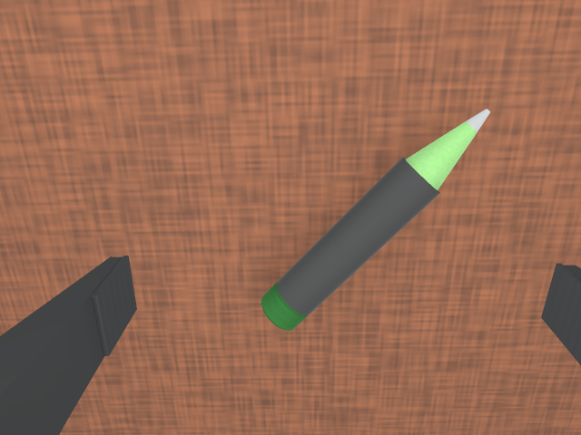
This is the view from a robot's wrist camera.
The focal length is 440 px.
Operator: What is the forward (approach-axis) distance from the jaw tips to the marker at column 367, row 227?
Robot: Close to 0.019 m.
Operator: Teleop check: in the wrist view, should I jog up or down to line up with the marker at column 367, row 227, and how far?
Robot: Target offset 0.008 m up.
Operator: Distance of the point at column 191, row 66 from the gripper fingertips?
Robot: The gap is 0.073 m.
